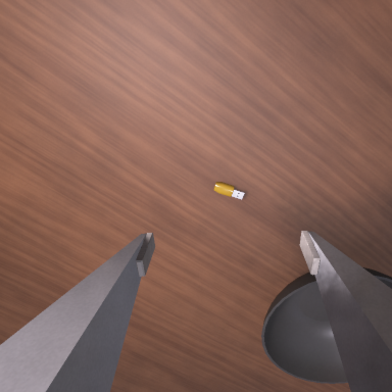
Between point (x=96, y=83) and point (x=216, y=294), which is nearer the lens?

Point (x=96, y=83).

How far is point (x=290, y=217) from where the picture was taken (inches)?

11.9 in.

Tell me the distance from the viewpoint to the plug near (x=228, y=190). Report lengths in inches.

11.2 in.

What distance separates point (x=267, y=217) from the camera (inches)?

12.0 in.

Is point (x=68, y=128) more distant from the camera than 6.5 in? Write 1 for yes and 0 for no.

1

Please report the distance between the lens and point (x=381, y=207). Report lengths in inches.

11.2 in.

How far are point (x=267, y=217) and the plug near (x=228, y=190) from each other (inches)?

2.4 in.

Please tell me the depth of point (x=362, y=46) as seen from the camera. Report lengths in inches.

8.8 in.

